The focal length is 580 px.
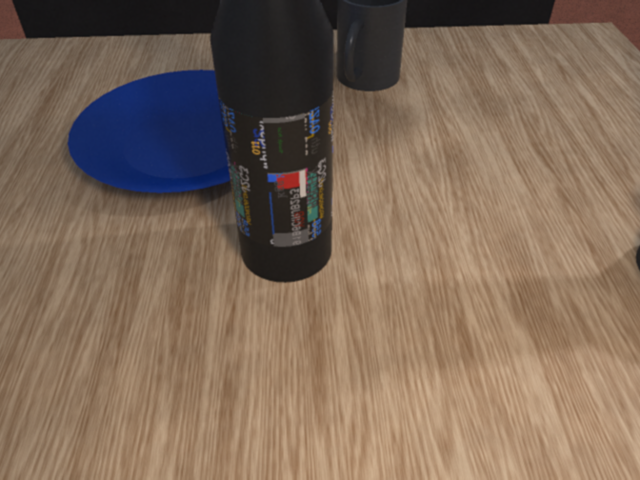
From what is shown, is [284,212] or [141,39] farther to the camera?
[141,39]

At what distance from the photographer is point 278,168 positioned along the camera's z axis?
38.2cm

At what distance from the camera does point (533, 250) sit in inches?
19.03

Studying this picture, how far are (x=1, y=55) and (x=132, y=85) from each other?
236mm

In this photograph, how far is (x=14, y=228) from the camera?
20.00 inches

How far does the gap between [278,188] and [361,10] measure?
30.7 centimetres

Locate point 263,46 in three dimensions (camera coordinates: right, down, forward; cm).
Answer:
(-3.2, -10.9, 32.7)

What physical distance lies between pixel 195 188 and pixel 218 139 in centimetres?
10.7

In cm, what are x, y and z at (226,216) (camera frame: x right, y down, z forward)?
(-8.3, -2.1, 51.7)

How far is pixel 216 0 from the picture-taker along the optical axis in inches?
38.27

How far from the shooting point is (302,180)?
0.394 m

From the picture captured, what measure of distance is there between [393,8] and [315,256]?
0.313 metres

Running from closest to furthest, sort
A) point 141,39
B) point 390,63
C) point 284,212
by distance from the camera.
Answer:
point 284,212
point 390,63
point 141,39

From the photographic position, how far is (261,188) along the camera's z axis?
395mm

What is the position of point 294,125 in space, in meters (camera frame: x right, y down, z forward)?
(-0.016, -0.071, 0.362)

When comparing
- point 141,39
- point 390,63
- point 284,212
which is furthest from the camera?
point 141,39

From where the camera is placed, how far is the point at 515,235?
49.6 cm

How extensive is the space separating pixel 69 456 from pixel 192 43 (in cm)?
56.6

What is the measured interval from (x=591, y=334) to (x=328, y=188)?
0.219 meters

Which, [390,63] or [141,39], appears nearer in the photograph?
[390,63]

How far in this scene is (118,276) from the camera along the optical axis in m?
0.465

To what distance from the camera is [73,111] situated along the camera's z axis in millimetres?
645
